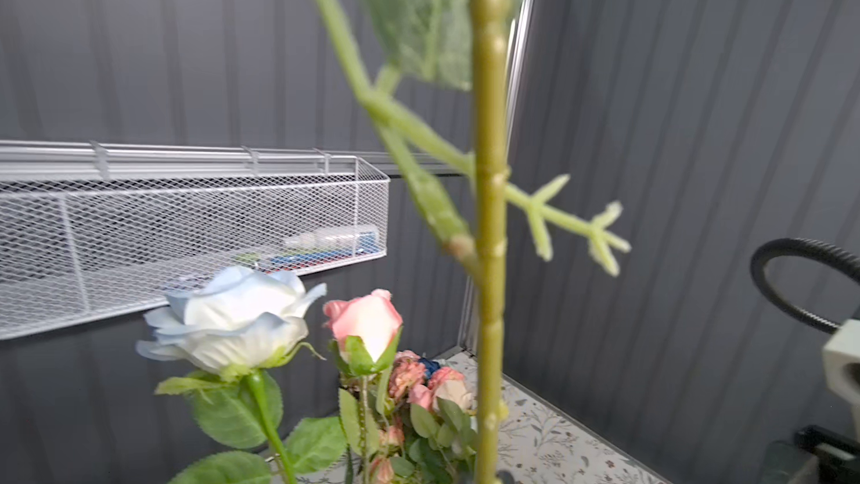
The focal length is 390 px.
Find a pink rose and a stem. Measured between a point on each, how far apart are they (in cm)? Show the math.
Pink rose: pixel (367, 318), depth ≈ 27.9 cm
Stem: pixel (255, 383), depth ≈ 22.8 cm
Offset across the image ≈ 5.9 cm
Depth offset = 27.9 - 22.8 = 5.1 cm
Total distance = √(offset across the image² + depth offset²) = √(5.9² + 5.1²) = 7.8 cm
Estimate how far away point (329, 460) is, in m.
0.254
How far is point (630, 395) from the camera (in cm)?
81.8
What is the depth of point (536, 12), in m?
0.787
